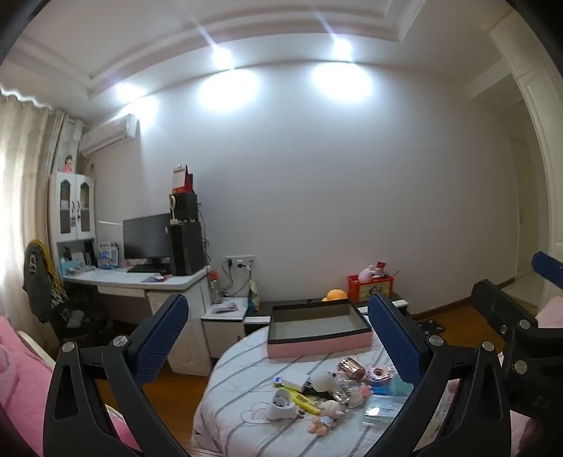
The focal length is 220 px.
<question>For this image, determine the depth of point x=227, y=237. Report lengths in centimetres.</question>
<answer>170.7</answer>
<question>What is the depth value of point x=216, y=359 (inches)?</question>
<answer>54.1</answer>
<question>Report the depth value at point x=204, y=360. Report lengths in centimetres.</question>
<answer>125.6</answer>
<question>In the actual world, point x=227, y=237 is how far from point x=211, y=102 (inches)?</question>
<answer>49.2</answer>
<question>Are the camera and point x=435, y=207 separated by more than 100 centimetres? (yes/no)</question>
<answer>Yes.</answer>
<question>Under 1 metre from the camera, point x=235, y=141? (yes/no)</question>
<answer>No.</answer>
